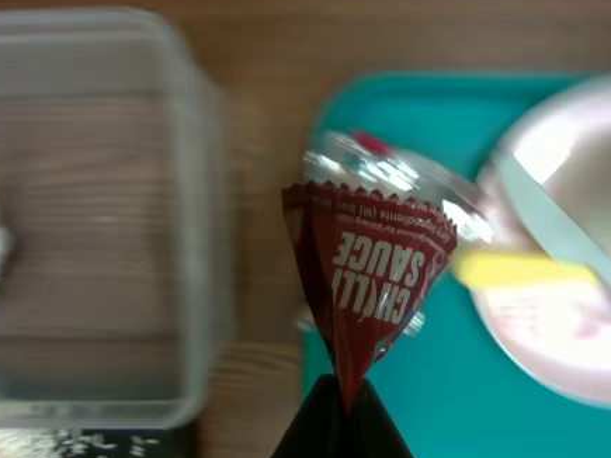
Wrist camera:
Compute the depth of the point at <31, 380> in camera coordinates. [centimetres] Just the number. 33
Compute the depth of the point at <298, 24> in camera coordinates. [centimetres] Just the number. 28
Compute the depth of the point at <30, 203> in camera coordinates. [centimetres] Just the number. 32
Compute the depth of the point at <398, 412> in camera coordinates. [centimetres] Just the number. 29
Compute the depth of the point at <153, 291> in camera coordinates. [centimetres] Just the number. 31
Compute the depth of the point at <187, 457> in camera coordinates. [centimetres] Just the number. 32
